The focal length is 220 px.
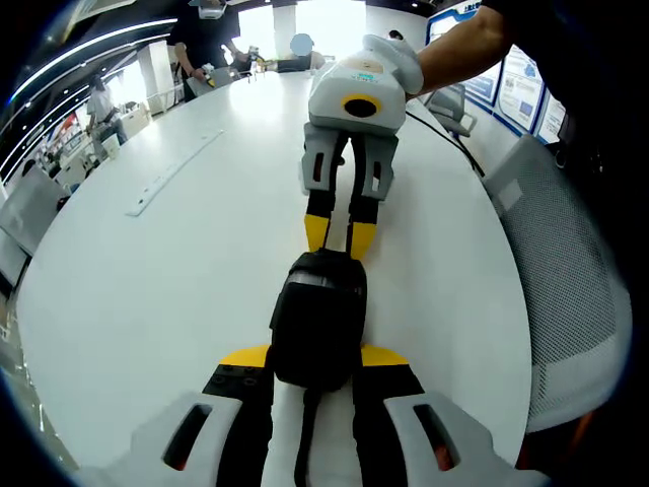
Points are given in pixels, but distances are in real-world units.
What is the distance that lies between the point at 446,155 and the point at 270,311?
1.541 ft

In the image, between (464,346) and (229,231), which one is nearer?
(464,346)

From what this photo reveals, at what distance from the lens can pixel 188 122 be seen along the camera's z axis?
1.802 feet

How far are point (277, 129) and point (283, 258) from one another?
1.169ft

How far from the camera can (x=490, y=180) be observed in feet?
1.016

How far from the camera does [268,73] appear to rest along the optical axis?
1.287 metres

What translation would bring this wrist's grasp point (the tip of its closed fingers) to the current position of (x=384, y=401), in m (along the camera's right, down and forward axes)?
(0.020, -0.001, -0.055)

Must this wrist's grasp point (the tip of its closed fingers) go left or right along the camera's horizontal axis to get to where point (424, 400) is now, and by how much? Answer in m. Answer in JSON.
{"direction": "right", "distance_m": 0.034}

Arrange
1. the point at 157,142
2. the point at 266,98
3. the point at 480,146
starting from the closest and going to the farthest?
1. the point at 157,142
2. the point at 266,98
3. the point at 480,146

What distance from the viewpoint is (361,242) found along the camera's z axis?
0.189 m

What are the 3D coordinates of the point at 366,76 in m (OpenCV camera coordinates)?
(0.031, -0.114, 0.107)

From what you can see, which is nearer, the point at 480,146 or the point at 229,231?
the point at 229,231

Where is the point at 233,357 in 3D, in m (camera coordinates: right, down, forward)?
(-0.044, 0.056, 0.091)

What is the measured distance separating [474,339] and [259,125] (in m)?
0.584

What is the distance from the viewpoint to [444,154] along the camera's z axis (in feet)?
1.285

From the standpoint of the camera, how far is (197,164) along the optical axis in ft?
1.132

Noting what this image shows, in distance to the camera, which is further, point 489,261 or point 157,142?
point 157,142

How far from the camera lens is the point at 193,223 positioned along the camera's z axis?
0.249 metres

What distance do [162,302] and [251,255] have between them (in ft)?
0.390

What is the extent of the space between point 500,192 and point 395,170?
228 millimetres

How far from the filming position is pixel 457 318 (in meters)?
0.182

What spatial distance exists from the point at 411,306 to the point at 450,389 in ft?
0.318

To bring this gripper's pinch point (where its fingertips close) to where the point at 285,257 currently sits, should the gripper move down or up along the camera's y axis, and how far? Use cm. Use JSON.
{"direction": "up", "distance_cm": 4.7}

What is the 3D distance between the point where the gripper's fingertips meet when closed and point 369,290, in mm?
98

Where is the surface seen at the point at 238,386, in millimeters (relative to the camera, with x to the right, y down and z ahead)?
(-34, 57, 69)

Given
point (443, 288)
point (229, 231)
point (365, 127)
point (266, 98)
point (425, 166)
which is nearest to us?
point (365, 127)

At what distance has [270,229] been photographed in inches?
9.57
